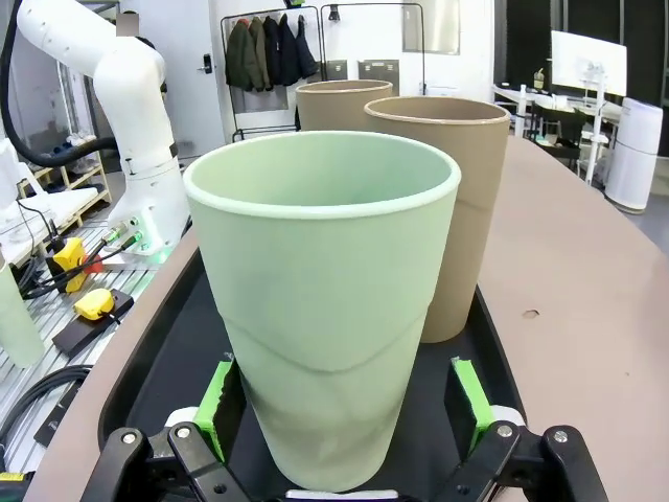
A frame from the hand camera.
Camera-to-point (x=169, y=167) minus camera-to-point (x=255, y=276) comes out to 0.539 m.
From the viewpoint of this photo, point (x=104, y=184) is 2.859 m away.
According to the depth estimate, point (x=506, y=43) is 3.306 m from the camera.
